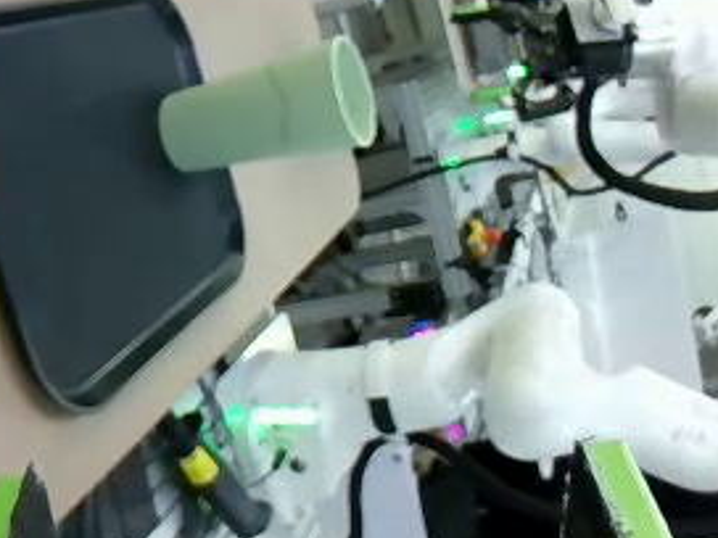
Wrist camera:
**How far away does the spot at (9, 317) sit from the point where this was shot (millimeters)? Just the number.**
545

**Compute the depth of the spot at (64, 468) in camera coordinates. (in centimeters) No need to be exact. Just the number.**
57

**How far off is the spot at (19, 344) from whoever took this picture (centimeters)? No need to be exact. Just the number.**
54

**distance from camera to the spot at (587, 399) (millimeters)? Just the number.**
1021

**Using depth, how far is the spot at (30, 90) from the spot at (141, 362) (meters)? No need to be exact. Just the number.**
0.20

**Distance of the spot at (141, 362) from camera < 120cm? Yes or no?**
yes

